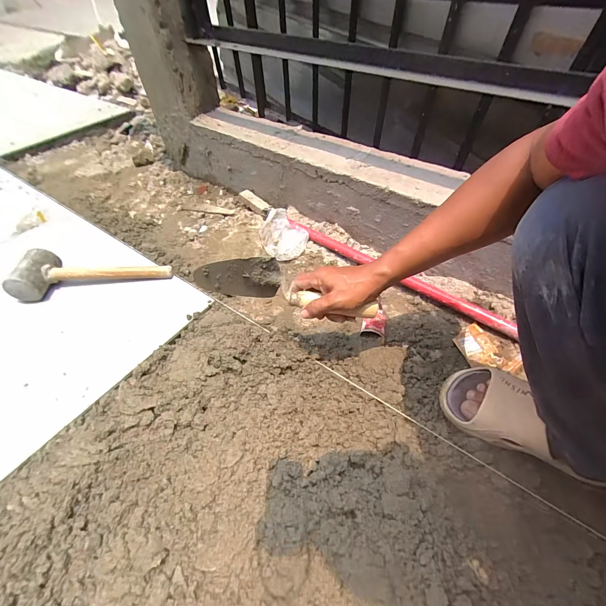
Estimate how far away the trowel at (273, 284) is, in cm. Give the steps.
Endpoints: (193, 271), (378, 304)
Physical size ≈ 28.6 cm
Size in the image = sqrt((378 - 193)^2 + (304 - 271)^2) = 188 px
Focal length ≈ 310 px
Distance from the camera = focal length * physical size / size in the image = 310 * 28.6 / 188 = 47.2 cm
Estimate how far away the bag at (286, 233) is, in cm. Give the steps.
Endpoints: (265, 220), (300, 255)
Physical size ≈ 12.6 cm
Size in the image = sqrt((300 - 265)^2 + (255 - 220)^2) = 49 px
Distance from the camera = focal length * physical size / size in the image = 310 * 12.6 / 49 = 79.7 cm
